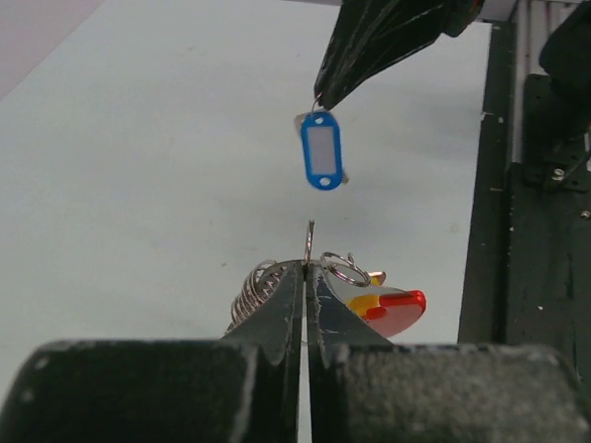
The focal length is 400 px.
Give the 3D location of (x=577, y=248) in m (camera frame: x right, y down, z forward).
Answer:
(0.300, 0.028, 0.404)

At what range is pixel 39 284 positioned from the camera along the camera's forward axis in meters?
0.435

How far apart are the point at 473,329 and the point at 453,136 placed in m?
0.260

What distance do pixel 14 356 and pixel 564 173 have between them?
24.31 inches

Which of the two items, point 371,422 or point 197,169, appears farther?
point 197,169

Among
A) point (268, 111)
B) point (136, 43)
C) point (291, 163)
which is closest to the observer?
point (291, 163)

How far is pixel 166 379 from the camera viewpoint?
0.033 metres

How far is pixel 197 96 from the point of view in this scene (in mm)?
591

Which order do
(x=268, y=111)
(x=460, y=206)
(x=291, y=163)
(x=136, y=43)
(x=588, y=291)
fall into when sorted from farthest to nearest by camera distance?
(x=136, y=43) → (x=268, y=111) → (x=291, y=163) → (x=460, y=206) → (x=588, y=291)

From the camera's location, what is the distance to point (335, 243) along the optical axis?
0.434 meters

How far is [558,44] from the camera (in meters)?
0.403

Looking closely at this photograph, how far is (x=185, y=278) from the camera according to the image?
0.425 m

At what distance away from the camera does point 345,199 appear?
466 millimetres

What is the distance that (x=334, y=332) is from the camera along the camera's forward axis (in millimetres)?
85

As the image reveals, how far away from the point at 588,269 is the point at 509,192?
11.6cm

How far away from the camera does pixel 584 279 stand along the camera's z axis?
0.385 metres

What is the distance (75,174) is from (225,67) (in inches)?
10.76

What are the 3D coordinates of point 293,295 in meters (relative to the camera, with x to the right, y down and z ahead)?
(0.000, 0.021, 0.111)

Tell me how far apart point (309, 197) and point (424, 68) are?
0.296 m

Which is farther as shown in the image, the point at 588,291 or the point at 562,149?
the point at 562,149

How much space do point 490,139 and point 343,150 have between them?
19.7 cm

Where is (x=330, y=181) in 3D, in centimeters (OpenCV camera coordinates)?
(2.1, -2.4, 23.7)

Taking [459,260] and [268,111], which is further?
[268,111]
